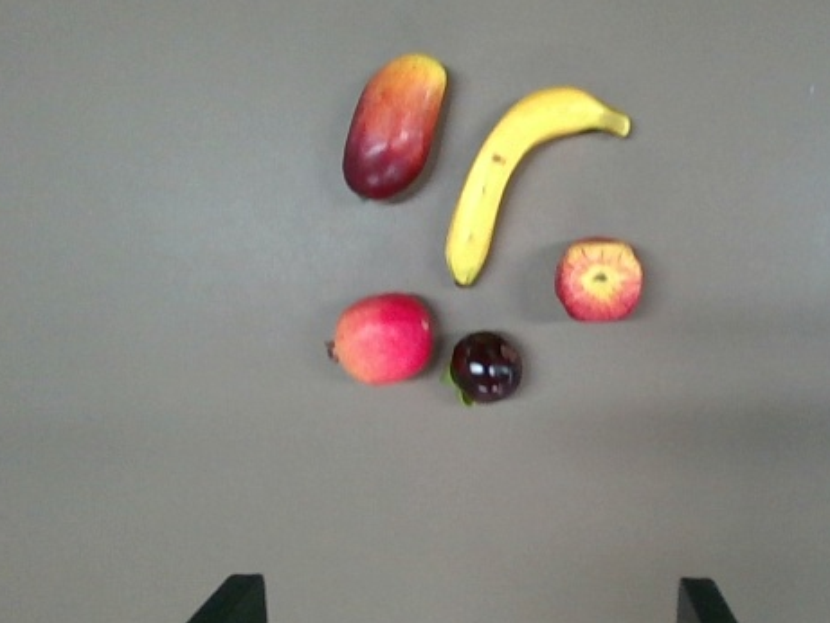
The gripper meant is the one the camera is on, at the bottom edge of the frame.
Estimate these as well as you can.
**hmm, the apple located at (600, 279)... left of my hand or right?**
Right.

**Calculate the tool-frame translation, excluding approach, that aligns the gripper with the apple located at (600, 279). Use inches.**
The gripper should go 3 in right and 3 in up.

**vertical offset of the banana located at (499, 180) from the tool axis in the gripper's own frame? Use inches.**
Move 6 in up.

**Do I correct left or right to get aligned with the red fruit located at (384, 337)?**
Left.

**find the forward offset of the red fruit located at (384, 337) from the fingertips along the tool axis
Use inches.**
About 15 in along the axis.

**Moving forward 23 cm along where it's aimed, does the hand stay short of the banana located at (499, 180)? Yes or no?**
yes

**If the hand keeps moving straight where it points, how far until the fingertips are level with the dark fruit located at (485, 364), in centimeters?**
40 cm.

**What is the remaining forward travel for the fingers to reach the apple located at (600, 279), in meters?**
I'd say 0.38 m.

